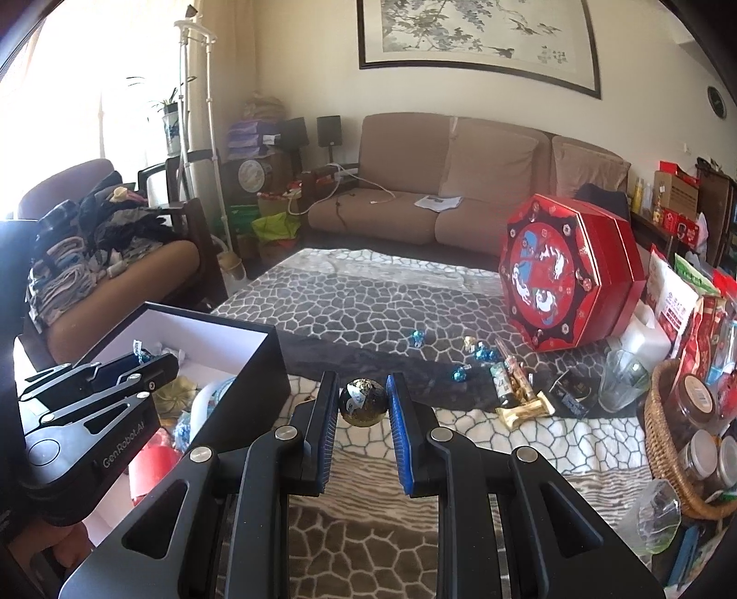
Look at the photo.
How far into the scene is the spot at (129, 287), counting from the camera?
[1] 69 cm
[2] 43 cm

1

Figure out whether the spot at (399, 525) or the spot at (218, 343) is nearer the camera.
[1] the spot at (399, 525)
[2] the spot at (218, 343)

1

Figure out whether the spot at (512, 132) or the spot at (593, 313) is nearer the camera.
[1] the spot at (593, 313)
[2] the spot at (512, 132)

1

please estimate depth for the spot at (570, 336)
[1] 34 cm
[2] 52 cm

1

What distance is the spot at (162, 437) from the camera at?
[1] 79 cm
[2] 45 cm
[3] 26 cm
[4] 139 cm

3

